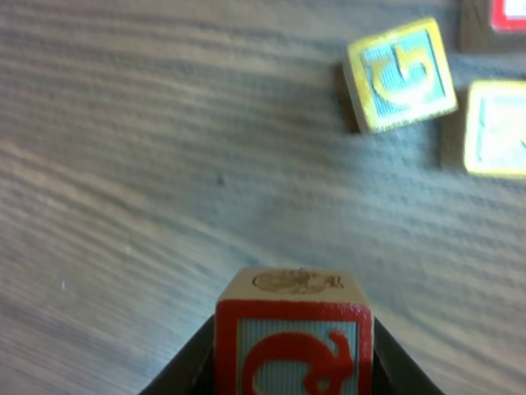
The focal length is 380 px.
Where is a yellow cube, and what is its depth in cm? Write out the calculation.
Pixel: (507, 132)
Endpoints: (502, 177), (507, 81)
Size in pixels = √((507 − 502)² + (177 − 81)²) = 96 px
True size ≈ 3.0 cm
Distance = focal length × true size / size in pixels = 380 × 3.0 / 96 = 11.9 cm
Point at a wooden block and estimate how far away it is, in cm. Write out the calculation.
Pixel: (292, 341)
Endpoints: (215, 339), (372, 339)
Size in pixels = 372 − 215 = 157 px
True size ≈ 3.0 cm
Distance = focal length × true size / size in pixels = 380 × 3.0 / 157 = 7.3 cm
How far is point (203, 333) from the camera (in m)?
0.081
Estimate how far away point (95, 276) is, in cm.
17.4
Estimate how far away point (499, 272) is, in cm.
15.6
